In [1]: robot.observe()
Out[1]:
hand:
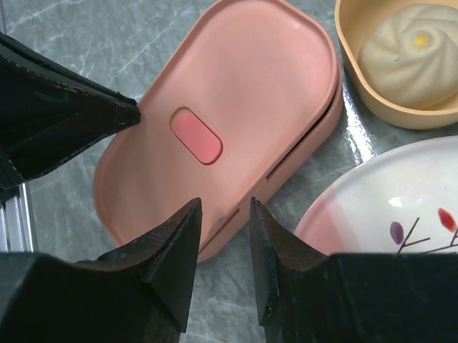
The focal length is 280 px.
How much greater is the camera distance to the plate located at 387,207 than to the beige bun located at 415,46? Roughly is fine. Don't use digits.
three centimetres

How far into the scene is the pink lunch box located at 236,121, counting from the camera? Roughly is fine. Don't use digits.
seventeen centimetres

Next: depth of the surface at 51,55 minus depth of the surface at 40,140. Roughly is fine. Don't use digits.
eighteen centimetres

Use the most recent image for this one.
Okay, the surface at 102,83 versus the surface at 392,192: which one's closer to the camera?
the surface at 392,192

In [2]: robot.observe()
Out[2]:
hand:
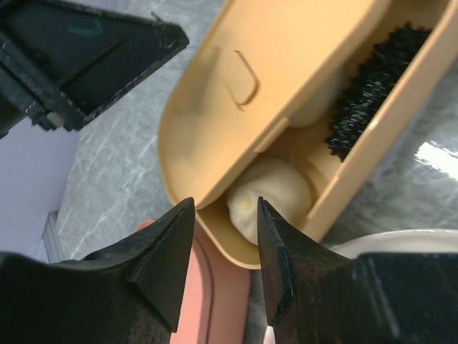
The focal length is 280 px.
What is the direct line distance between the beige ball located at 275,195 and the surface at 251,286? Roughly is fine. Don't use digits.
nine centimetres

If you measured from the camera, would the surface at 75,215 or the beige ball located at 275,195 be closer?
the beige ball located at 275,195

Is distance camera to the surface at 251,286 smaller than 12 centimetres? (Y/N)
N

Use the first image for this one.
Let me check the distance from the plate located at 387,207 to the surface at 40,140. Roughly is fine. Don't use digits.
twenty centimetres

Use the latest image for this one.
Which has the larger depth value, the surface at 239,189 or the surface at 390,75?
the surface at 239,189

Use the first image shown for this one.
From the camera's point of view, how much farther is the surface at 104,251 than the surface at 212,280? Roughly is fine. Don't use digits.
five centimetres

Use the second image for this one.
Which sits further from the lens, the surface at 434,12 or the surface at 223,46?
the surface at 223,46

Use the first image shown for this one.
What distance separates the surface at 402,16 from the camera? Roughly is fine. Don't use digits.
fifteen centimetres

